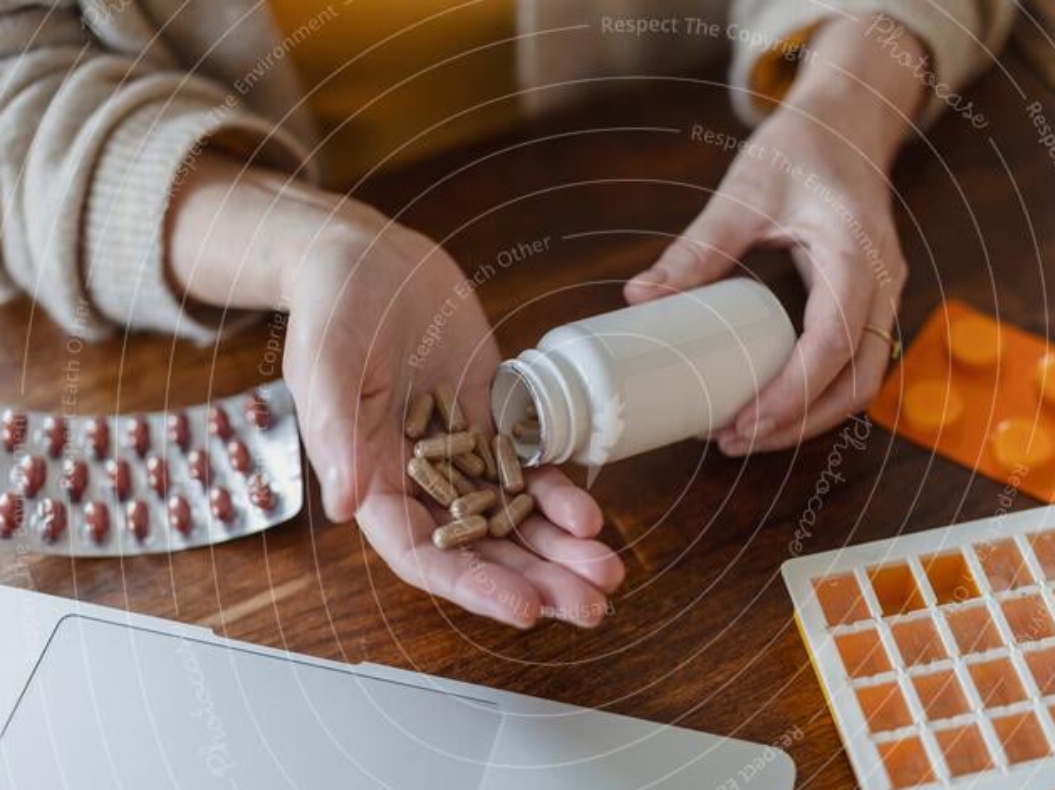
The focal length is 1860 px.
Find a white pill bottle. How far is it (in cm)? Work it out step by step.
Pixel: (643, 373)
Opposite edges: (498, 426), (787, 322)
Size in pixels = sqrt((787 - 498)^2 + (426 - 322)^2) = 307 px
Physical size: about 9.7 cm
Depth = focal length * physical size / size in pixels = 1860 * 9.7 / 307 = 58.8 cm
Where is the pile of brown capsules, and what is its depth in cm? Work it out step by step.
Pixel: (465, 472)
Opposite edges: (418, 395), (504, 537)
Size in pixels = sqrt((504 - 418)^2 + (537 - 395)^2) = 166 px
Physical size: about 5.2 cm
Depth = focal length * physical size / size in pixels = 1860 * 5.2 / 166 = 58.3 cm
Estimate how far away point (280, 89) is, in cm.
68.5
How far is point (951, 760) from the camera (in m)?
0.541
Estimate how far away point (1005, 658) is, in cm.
55.8
